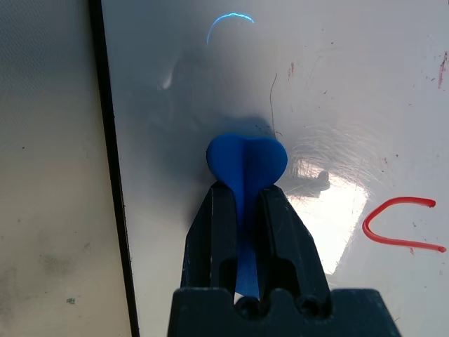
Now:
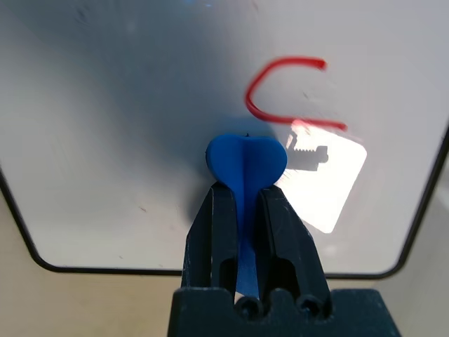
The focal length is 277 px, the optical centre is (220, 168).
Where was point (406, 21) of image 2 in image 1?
out of view
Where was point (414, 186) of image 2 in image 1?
out of view
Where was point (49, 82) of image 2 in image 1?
[180, 199]
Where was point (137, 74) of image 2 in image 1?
hidden
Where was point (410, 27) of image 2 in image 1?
out of view
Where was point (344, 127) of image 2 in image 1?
[440, 249]
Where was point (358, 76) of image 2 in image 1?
out of view
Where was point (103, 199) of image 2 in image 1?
hidden
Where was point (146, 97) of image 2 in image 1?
hidden
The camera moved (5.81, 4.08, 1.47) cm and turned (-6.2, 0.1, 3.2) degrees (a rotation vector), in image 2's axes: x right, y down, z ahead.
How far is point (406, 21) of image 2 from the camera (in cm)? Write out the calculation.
In image 1: out of view, so can't triangulate
Depth by eye: about 11.3 cm
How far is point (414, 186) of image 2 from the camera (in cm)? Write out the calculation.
In image 1: out of view, so can't triangulate
Depth by eye: about 14.9 cm
